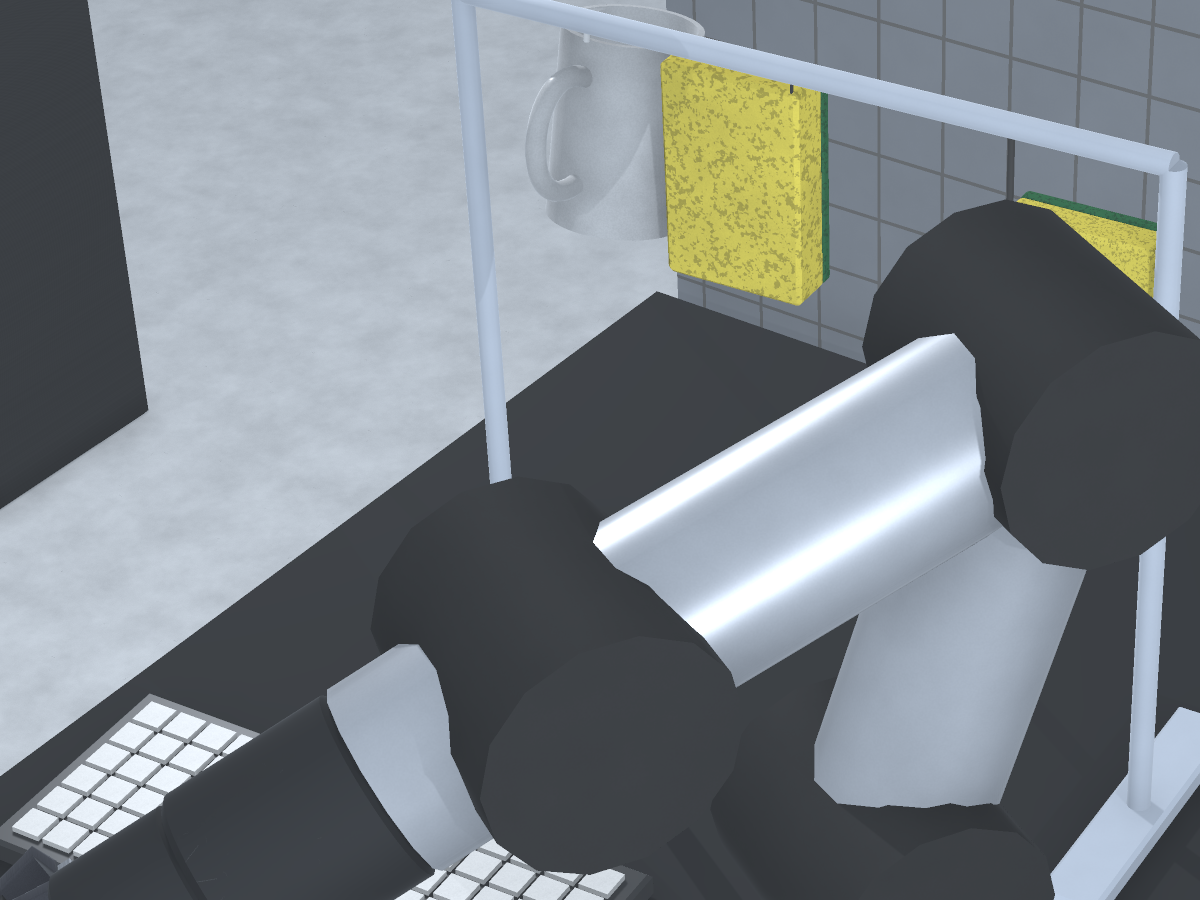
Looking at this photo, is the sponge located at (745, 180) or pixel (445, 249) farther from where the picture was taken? Pixel (445, 249) lies farther out.
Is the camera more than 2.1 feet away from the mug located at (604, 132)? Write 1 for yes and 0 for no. 1
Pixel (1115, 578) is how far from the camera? About 5.8 feet.
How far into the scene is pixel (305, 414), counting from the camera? The depth is 11.7 feet.
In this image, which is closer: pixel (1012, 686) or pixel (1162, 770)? Pixel (1012, 686), it seems.
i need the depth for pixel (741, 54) Roughly 4.9 feet from the viewpoint.
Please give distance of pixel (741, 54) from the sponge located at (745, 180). That's roughly 0.2 feet.
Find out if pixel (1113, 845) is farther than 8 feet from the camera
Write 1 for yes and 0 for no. 0
